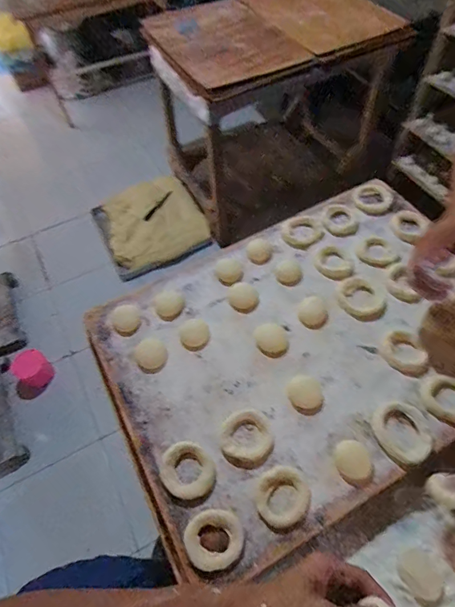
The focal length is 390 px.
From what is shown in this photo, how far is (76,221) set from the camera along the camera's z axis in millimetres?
2086

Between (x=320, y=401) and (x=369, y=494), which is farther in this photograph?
(x=320, y=401)

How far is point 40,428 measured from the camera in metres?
1.505

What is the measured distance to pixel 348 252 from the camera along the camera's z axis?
2.125 feet

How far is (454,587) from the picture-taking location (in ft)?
1.421

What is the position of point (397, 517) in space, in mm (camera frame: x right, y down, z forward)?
(215, 270, 489)

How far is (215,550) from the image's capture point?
17.15 inches

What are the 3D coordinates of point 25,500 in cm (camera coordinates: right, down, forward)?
(-74.2, 72.3, 142.1)

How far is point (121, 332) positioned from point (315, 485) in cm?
34.6

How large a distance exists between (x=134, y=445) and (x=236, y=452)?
0.134 meters

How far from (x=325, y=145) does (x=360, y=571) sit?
1832mm

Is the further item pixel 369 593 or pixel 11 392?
pixel 11 392

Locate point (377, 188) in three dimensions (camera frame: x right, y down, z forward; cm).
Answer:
(29.2, -22.4, 75.3)

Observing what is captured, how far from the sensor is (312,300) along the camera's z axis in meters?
0.606

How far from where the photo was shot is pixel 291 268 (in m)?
0.638

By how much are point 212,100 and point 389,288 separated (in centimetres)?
118.4

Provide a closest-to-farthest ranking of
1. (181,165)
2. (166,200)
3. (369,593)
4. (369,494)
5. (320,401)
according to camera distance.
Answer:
(369,593), (369,494), (320,401), (166,200), (181,165)

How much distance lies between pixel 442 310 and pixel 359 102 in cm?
150.7

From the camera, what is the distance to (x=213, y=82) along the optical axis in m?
1.779

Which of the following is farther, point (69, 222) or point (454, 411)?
point (69, 222)

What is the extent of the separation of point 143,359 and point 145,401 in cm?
6.4

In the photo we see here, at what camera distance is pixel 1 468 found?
1.437 metres

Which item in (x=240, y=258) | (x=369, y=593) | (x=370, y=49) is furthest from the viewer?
(x=370, y=49)
